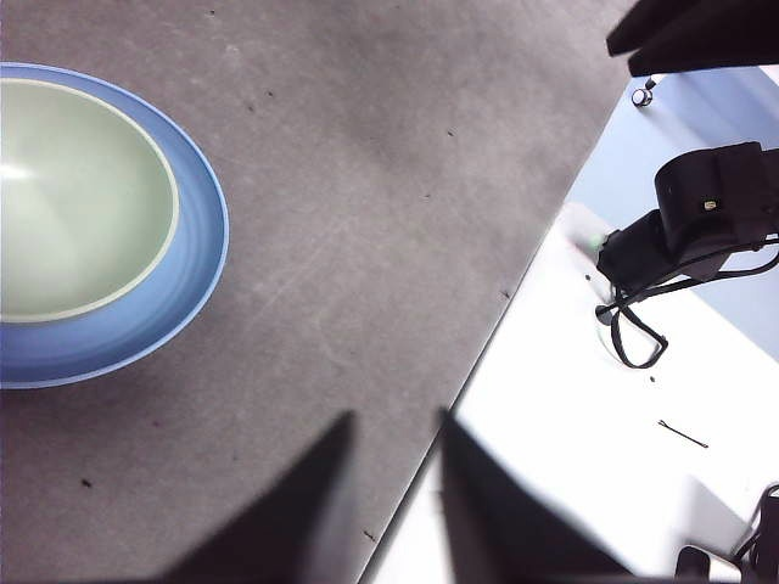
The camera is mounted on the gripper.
* **the green bowl @ column 79, row 202 offset from fingertips:** 191 mm to the left, 5 mm up, 225 mm forward
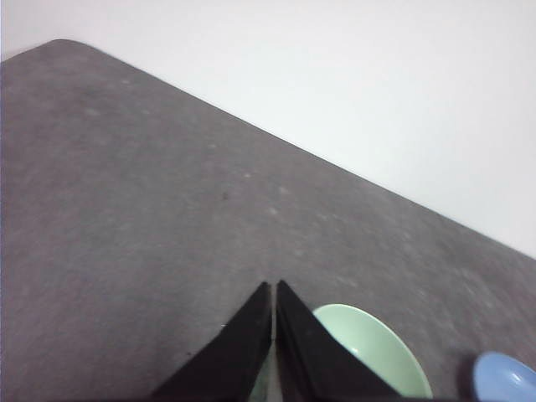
* **the green bowl @ column 375, row 353 offset from fingertips:** 102 mm to the right, 210 mm down, 206 mm forward
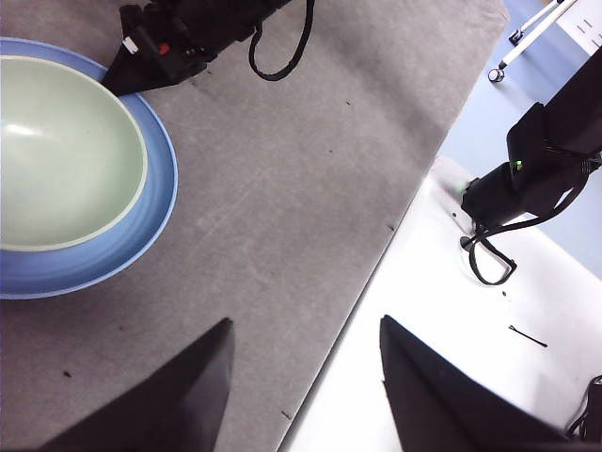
* **the bowl @ column 56, row 151 offset from fingertips:** 196 mm to the left, 9 mm up, 227 mm forward
